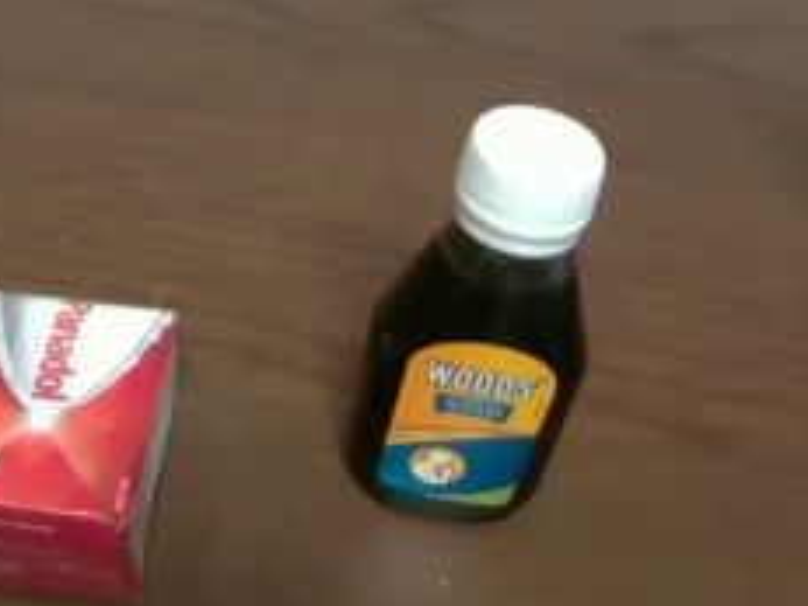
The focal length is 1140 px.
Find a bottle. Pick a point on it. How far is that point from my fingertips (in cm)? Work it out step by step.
Where the fingertips would meet: pixel (252, 585), depth ≈ 9.5 cm
Bottle: pixel (477, 355), depth ≈ 26.2 cm
Forward = object depth - fingertip depth = 26.2 - 9.5 = 16.7 cm
Right of the fingertips ≈ 5.0 cm
Down from the fingertips ≈ 0.6 cm
Total distance = sqrt(forward^2 + right^2 + down^2) = sqrt(16.7^2 + 5.0^2 + 0.6^2) = 17.4 cm
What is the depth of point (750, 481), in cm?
32.1
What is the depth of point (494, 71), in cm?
49.2
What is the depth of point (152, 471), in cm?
28.5
